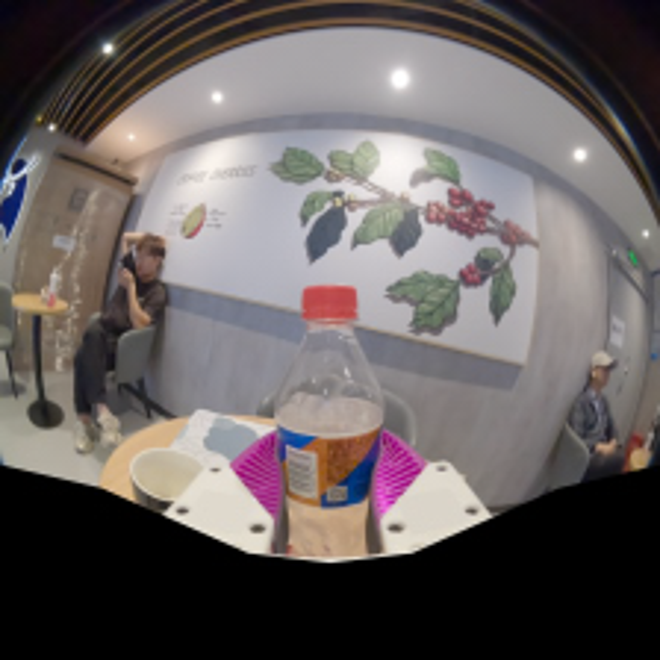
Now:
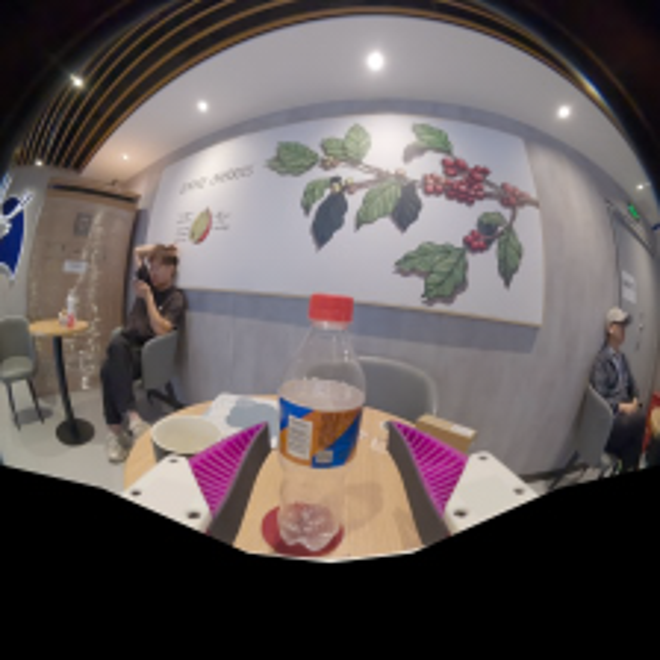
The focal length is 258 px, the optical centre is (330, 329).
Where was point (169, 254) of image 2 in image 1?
[157, 245]
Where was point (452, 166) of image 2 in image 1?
[458, 196]
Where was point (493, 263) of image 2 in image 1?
[485, 299]
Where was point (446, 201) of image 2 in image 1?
[447, 231]
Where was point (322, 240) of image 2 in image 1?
[316, 254]
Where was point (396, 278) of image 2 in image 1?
[386, 303]
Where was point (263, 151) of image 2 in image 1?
[269, 154]
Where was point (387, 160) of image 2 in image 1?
[393, 182]
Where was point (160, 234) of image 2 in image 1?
[151, 223]
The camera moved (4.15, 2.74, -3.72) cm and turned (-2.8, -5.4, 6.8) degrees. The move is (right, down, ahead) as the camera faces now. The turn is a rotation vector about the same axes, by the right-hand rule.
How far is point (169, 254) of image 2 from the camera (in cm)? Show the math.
Match in image 1: (157, 245)
Lens distortion: too large to triangulate
Estimated depth ≈ 161.0 cm
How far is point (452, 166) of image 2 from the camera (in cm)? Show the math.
Match in image 1: (458, 196)
Lens distortion: too large to triangulate
Estimated depth ≈ 108.8 cm
